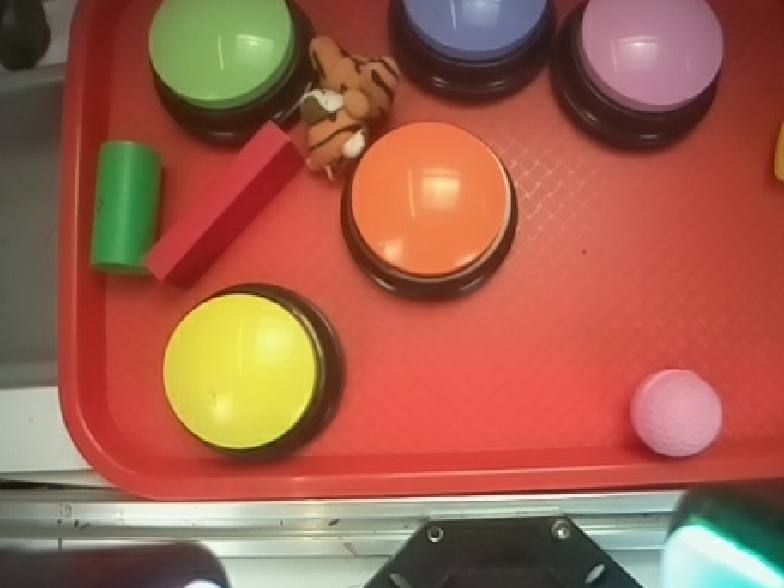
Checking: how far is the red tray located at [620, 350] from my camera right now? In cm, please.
Approximately 28.7 cm.
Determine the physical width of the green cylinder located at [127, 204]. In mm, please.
Approximately 27 mm.
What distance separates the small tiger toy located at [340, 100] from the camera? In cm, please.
Approximately 25.8 cm.
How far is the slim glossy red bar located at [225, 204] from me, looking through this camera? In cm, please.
Approximately 25.7 cm.
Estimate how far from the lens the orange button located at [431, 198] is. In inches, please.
Approximately 9.9 in.
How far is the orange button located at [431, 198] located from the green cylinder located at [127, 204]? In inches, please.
Approximately 5.6 in.
